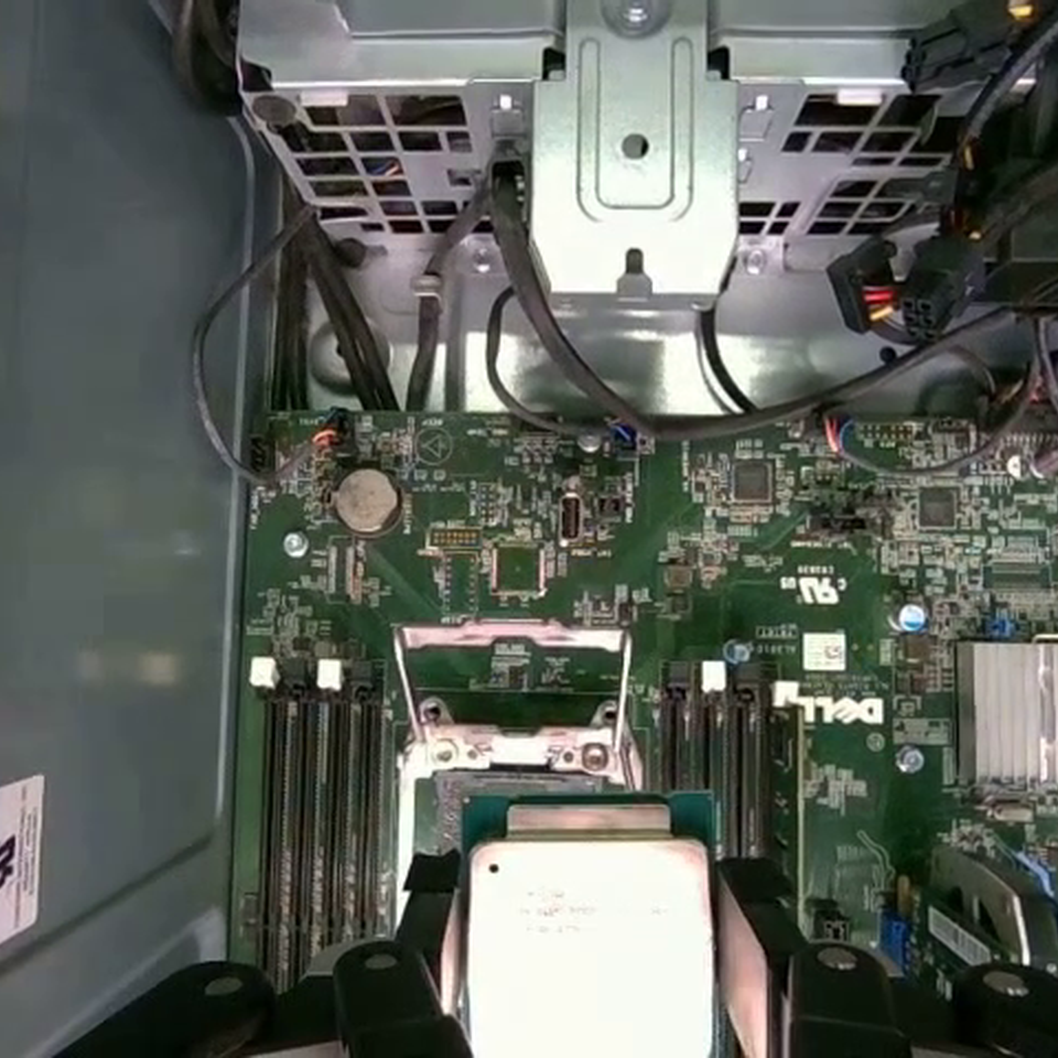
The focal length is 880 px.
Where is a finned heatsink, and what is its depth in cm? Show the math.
Location: (1039, 710)
Edges: (1040, 642), (1040, 787)
Span in the image = 787 - 642 = 145 px
Real span ≈ 4.3 cm
Distance = focal length × real span / span in the image = 880 × 4.3 / 145 = 26.1 cm
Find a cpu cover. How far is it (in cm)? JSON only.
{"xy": [510, 664], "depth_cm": 27.6}
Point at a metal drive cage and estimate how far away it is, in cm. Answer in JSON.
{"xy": [635, 166], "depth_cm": 20.3}
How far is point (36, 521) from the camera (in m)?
0.165
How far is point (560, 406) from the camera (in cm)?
29.1
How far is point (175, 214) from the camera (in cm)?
23.0
